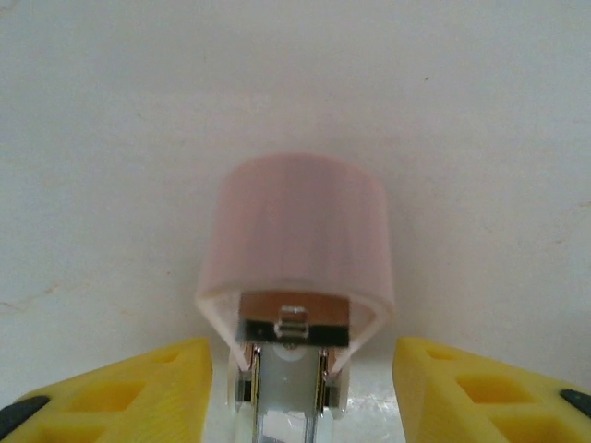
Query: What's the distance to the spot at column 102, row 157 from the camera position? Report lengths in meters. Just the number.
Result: 0.098
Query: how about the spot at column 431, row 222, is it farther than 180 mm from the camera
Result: no
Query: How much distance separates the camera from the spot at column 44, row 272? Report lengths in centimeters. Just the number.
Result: 10.2
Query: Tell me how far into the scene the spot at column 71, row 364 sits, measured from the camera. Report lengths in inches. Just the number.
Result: 4.1
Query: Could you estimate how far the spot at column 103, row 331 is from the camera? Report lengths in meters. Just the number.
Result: 0.104
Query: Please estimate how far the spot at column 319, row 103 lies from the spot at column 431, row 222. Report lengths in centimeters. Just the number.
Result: 4.4
